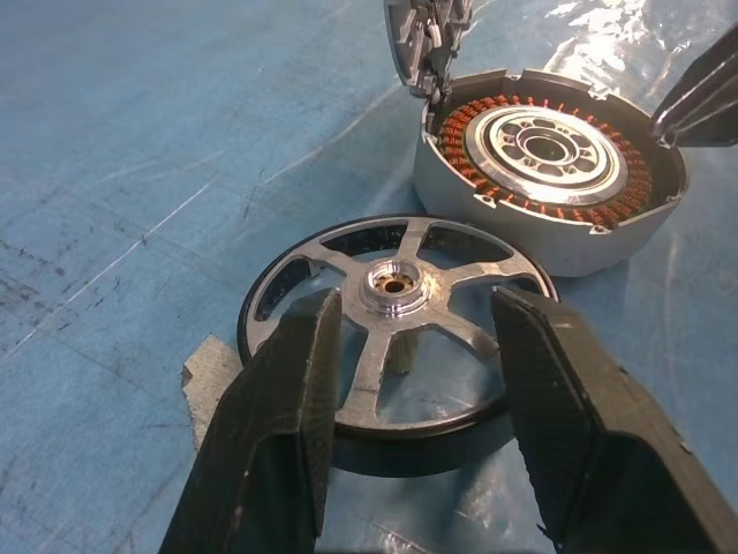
Q: How far back is pixel (587, 23) relative to pixel (178, 162), as seen by the camera? Tell me briefly.
A: Roughly 12.9 centimetres farther from the camera.
Q: quick check: the black-rimmed silver-spoked rotor at (386, 335) or pixel (371, 234) closer to cam? Tell me briefly.
A: Looks like the black-rimmed silver-spoked rotor at (386, 335).
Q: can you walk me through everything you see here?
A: a silver spoked wheel-like part with a black rim sits between two dark gripper fingers on a scuffed blue surface. behind it is a round grey housing with a ring of copper-coloured windings and a shiny metal centre. parts of another gripper or tool reach in around the housing from the top and the right.
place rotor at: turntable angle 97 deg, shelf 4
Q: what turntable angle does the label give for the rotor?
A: the label says 97 deg.
Q: In this picture, how far from the camera is pixel (141, 70)? Tell me briefly.
A: Its depth is about 22.3 centimetres.
Q: I'd like to know which is nearer the camera: pixel (428, 469) or pixel (118, 19). Tell me briefly.
A: Pixel (428, 469) is the nearer one.
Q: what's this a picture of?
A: it shows what look like motor parts on a worn blue surface, with dark gripper fingers on either side of the spoked one.
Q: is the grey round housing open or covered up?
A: it's open, with the copper-coloured windings showing inside.
